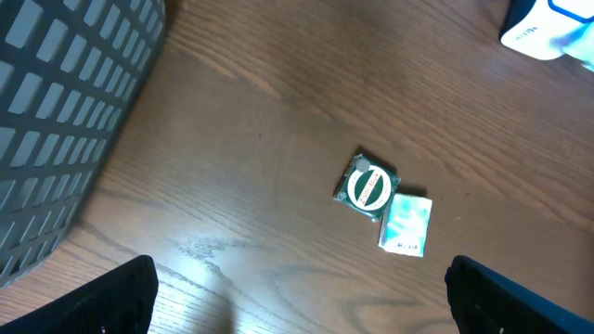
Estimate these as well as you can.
Q: For the tool to point directly at the grey slatted basket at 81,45, does it move up or down in the camera picture?
A: up
Q: how far left or right do the fingers have to go to be in line with the green packet at 403,235
(Unit: cm) Leave out the unit. Count right as positive.
A: 13.0
Q: Right or left: which way to slide the gripper toward the grey slatted basket?
A: left
Q: The grey slatted basket: still ahead of the fingertips after they advance 10 cm in the direction they face? True or false?
A: true
